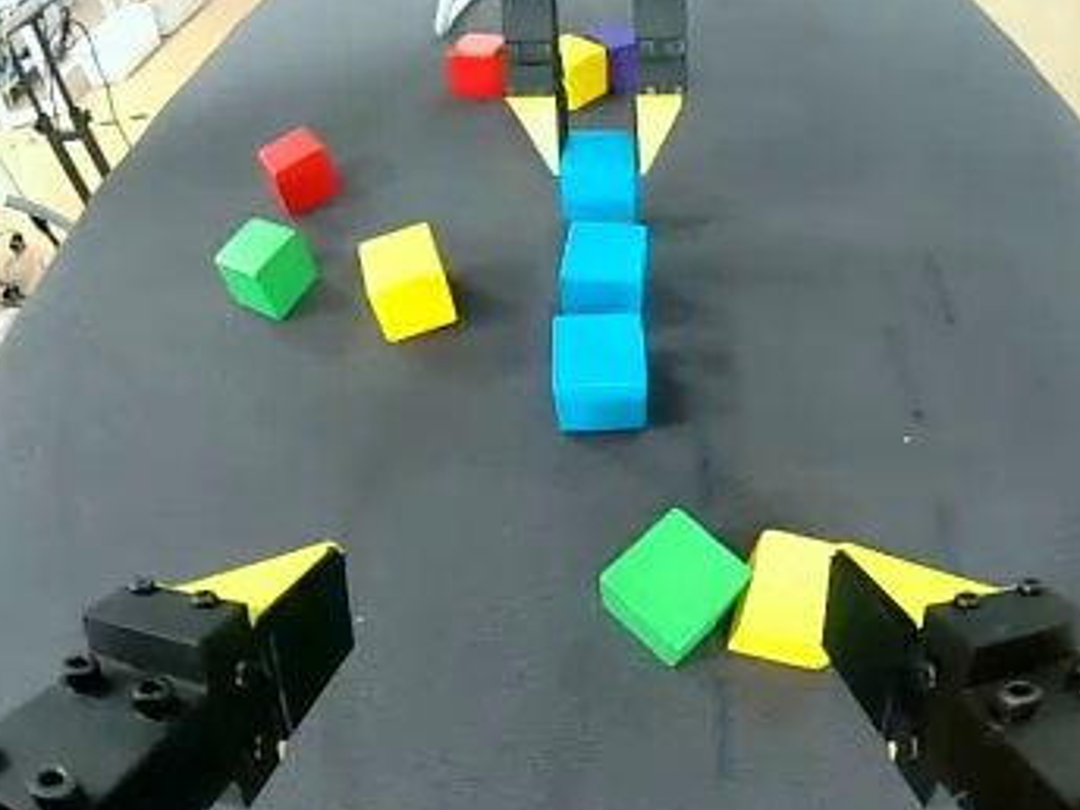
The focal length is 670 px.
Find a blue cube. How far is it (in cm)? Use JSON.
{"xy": [601, 346], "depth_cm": 21.7}
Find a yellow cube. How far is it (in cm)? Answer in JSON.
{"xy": [412, 299], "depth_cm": 24.7}
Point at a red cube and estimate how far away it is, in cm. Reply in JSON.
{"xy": [299, 171], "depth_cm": 29.9}
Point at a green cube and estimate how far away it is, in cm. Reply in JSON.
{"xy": [670, 588], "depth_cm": 16.5}
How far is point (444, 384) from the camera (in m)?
0.24
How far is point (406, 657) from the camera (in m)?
0.18
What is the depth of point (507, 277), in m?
0.28
